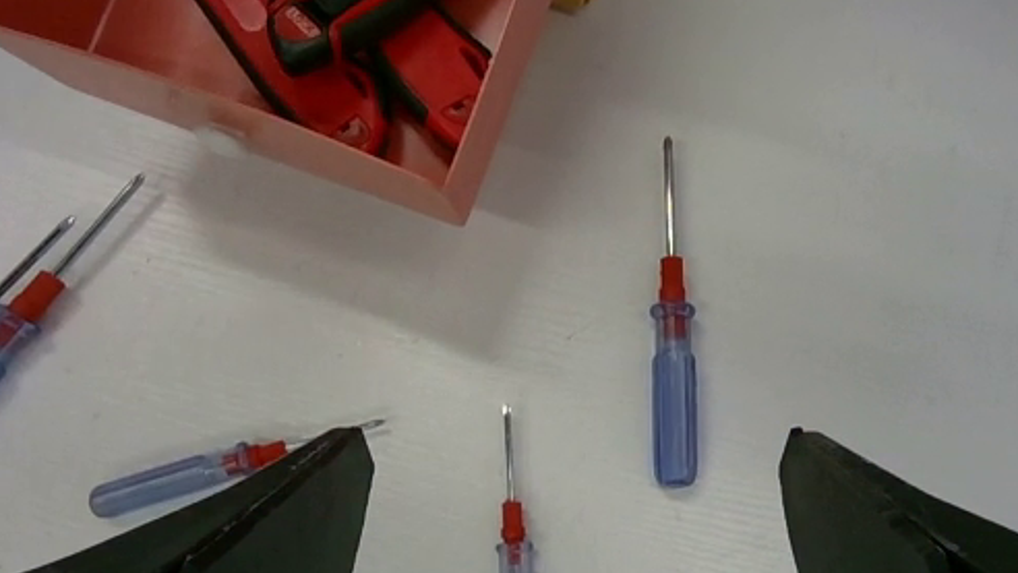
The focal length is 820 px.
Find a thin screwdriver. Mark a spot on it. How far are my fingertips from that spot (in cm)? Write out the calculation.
Where the fingertips would meet: at (570, 448), depth: about 14.9 cm
Thin screwdriver: at (675, 363), depth: about 35.9 cm
Ahead = object depth - fingertip depth = 35.9 - 14.9 = 21.0 cm
Right of the fingertips: about 4.6 cm
Down from the fingertips: about -0.8 cm
Straight-line distance = sqrt(ahead^2 + right^2 + down^2) = sqrt(21.0^2 + 4.6^2 + (-0.8)^2) = 21.5 cm
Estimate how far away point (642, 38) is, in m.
0.413
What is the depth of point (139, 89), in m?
0.289
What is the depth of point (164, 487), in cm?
34.3
